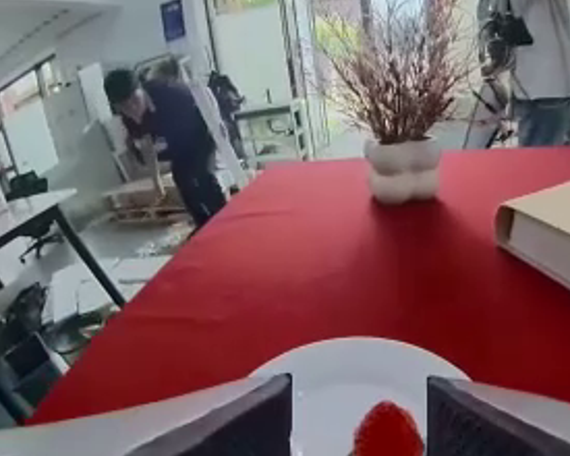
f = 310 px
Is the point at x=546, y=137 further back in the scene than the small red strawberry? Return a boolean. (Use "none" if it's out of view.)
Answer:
True
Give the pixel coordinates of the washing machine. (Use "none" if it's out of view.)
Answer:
none
